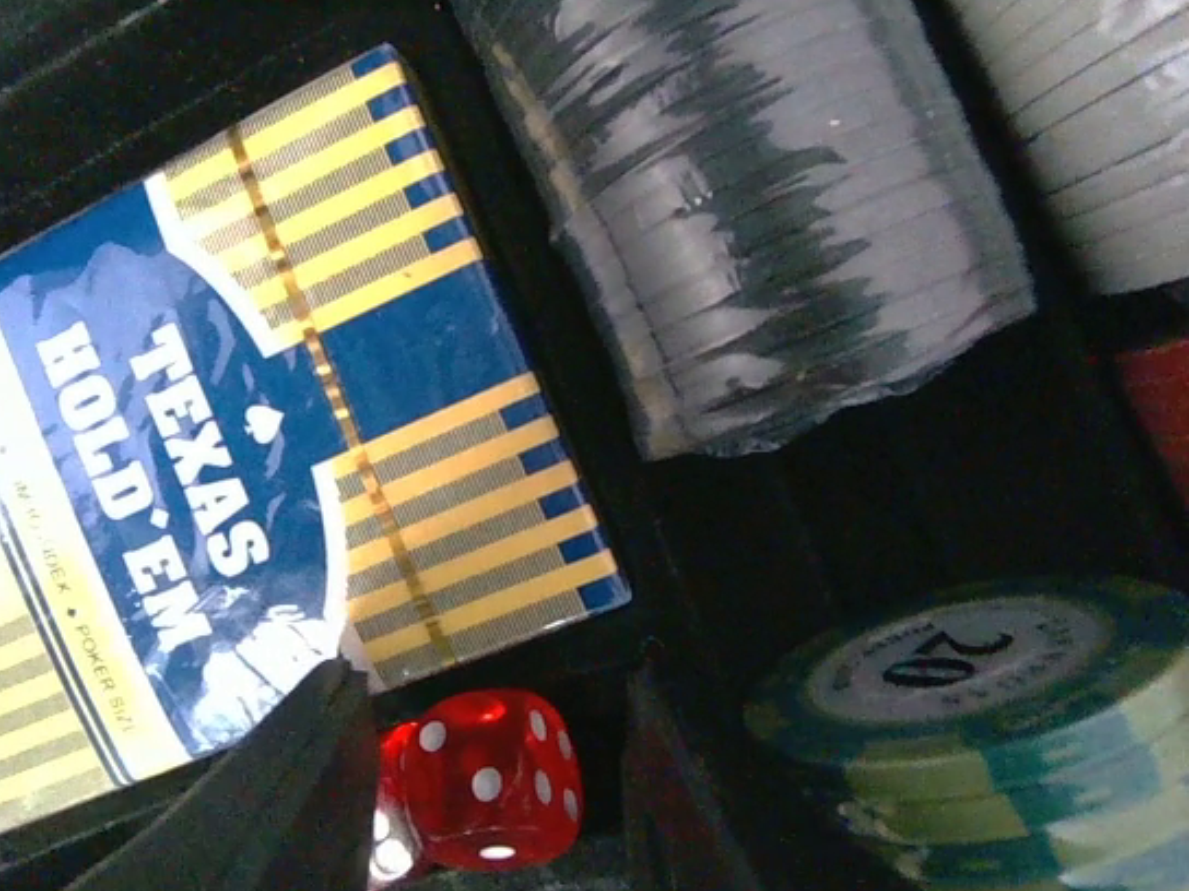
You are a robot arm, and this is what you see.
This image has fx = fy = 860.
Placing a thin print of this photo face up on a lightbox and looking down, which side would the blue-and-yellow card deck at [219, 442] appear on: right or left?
left

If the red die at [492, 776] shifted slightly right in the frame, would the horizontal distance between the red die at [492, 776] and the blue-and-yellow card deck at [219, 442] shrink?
no

